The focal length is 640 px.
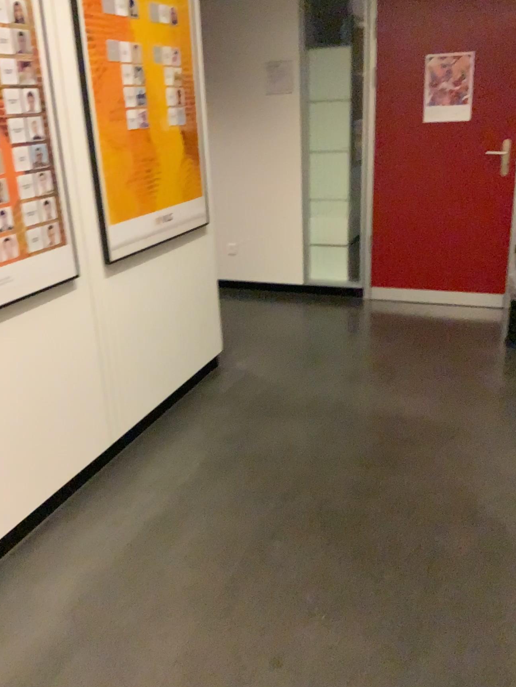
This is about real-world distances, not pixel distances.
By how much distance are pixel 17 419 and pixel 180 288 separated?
124cm

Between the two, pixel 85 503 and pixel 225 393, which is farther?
pixel 225 393

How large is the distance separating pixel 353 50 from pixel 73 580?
148 inches

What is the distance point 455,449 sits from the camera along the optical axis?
9.00ft

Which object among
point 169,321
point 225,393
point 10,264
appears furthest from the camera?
point 225,393

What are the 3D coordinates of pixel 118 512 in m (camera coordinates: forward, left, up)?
(2.41, 0.52, -0.63)

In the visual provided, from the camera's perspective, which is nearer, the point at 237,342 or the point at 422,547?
the point at 422,547

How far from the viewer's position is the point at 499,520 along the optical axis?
227 cm

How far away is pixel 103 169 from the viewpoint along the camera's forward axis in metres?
2.49

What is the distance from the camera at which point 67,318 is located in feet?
7.83

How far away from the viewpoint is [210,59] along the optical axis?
184 inches

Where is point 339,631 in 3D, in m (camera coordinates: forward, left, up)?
(1.84, -0.23, -0.82)

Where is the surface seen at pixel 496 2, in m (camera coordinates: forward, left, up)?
(3.86, -1.48, 2.11)

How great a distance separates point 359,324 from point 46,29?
2719mm

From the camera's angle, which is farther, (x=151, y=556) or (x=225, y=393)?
(x=225, y=393)

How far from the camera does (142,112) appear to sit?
2.66 meters

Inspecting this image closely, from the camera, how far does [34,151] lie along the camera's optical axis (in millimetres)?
2099

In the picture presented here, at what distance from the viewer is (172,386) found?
3.21m

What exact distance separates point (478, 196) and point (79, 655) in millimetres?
3689

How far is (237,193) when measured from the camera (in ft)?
16.2

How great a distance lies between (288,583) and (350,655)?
1.07ft

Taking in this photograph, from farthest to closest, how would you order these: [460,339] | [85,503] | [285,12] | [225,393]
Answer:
[285,12], [460,339], [225,393], [85,503]

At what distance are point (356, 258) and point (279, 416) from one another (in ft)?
6.82
